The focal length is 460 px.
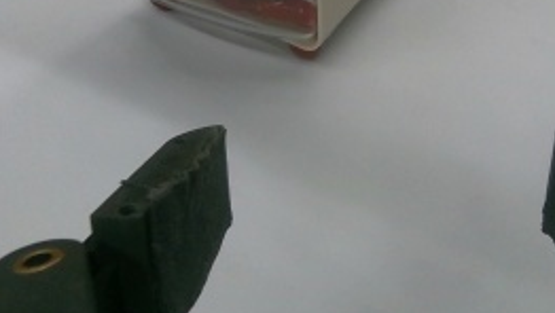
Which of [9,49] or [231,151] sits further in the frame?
[9,49]

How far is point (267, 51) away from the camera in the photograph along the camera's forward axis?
0.237 m

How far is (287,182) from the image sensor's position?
18.5 cm

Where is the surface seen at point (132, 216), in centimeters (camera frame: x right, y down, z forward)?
(-2.0, 0.8, 6.8)

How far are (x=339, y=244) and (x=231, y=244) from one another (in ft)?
0.126

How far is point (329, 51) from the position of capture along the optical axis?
233 mm

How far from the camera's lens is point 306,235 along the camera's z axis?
17.0 centimetres

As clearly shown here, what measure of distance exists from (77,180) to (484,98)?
17.8cm

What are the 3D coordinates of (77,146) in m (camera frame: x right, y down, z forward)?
(-0.083, -0.005, 0.209)

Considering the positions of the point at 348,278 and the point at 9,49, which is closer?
the point at 348,278

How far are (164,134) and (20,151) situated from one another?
0.059m

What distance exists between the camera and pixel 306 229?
0.171m

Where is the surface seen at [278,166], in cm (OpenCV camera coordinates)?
(0.1, 0.4, 19.1)

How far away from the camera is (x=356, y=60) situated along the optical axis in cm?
22.7

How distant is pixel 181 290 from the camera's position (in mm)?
79

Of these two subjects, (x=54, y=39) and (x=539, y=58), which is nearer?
(x=539, y=58)

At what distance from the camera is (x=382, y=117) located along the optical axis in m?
0.201

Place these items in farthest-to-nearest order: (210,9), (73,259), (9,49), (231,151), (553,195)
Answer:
(9,49) > (210,9) > (231,151) > (553,195) > (73,259)

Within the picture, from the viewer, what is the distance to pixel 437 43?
0.230 meters

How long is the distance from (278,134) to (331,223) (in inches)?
1.94

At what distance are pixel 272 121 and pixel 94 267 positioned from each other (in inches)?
5.54

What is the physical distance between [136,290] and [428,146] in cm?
14.6

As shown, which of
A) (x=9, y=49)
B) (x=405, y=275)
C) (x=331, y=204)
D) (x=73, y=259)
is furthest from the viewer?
(x=9, y=49)
